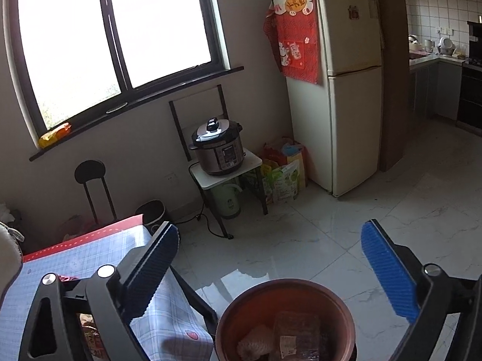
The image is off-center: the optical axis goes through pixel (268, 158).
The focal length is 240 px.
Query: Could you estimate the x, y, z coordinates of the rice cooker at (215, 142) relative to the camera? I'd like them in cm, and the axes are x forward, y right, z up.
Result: (118.7, -27.0, 7.1)
